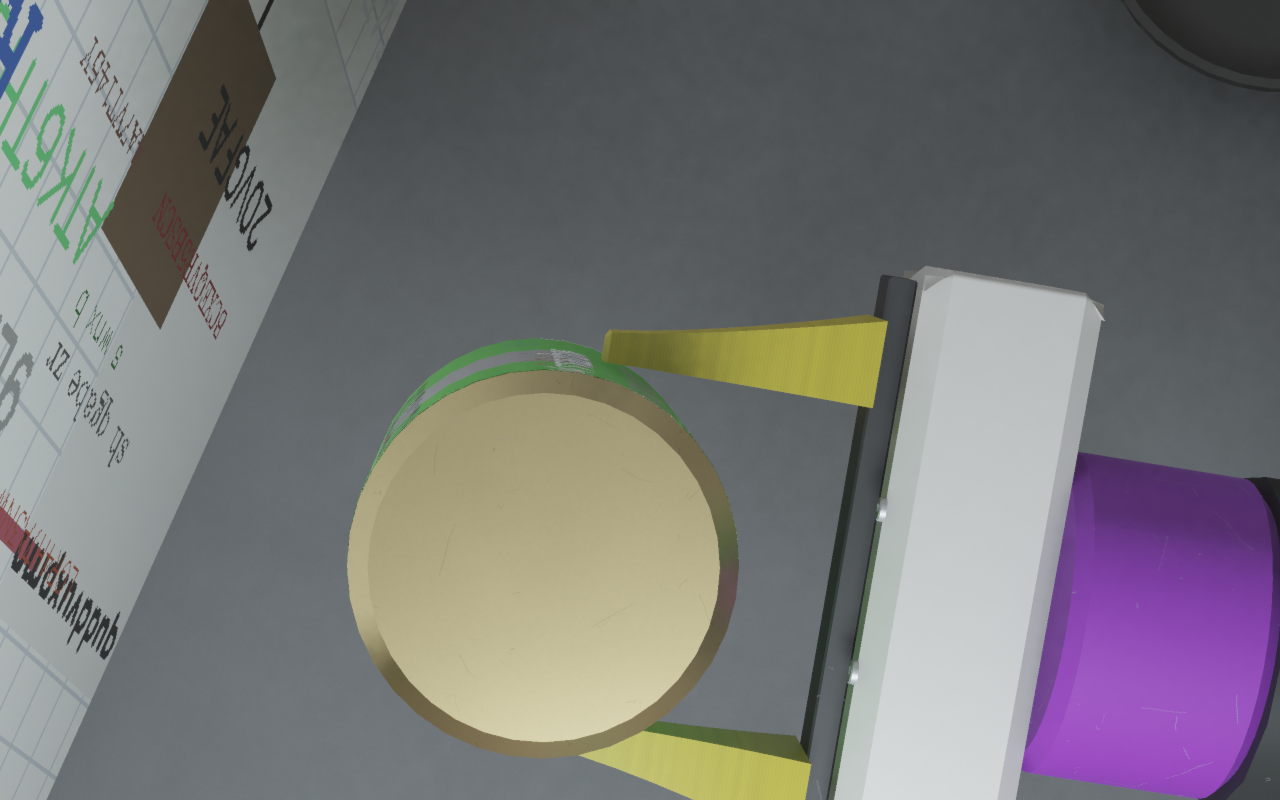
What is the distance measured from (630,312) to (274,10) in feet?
0.494

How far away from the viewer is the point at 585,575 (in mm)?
501

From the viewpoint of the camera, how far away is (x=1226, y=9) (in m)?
0.809

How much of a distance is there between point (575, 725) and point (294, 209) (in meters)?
0.315

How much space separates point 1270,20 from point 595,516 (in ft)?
1.282

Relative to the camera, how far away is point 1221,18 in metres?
0.808

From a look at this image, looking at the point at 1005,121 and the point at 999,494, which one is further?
the point at 1005,121

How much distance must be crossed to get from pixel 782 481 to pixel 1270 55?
0.197 metres

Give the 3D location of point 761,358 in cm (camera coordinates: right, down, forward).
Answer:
(2.5, -0.8, 54.7)

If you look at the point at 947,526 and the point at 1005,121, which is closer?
the point at 947,526

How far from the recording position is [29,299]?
600 mm

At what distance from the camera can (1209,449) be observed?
30.48 inches

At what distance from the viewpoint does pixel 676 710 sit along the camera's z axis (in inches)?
29.68

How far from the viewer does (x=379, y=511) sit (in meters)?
0.498

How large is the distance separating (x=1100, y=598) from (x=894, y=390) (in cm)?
6.0

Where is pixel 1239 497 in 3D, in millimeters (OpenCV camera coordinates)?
(123, 20, 549)

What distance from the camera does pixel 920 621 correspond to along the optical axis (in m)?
0.543

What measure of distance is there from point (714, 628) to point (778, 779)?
0.059m

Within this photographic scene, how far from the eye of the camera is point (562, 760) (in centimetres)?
75.0

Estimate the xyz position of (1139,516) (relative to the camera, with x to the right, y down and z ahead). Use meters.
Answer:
(0.101, 0.023, 0.539)
